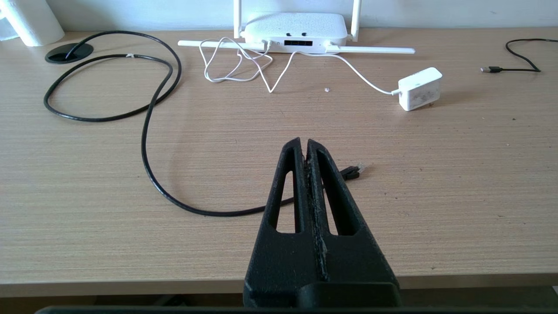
- the white router at <311, 33> z distance from camera: 561 mm
- the round black grommet at <55, 57> range from camera: 571 mm
- the small white cube-shaped adapter at <419, 85> width estimate: 64 mm
- the small white cube-shaped adapter at <419, 85> camera depth: 424 mm
